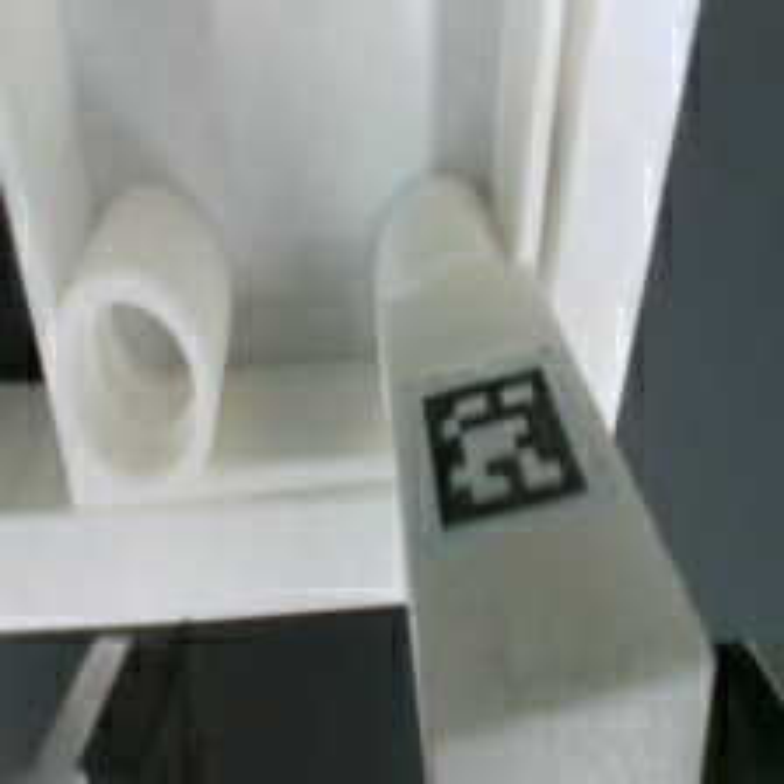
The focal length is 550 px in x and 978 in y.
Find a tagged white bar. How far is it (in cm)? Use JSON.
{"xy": [509, 456], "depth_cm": 8.1}
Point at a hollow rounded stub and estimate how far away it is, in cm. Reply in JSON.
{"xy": [141, 351], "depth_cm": 13.5}
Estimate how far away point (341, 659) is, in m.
0.185
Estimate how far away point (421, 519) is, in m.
0.077
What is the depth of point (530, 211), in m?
0.114
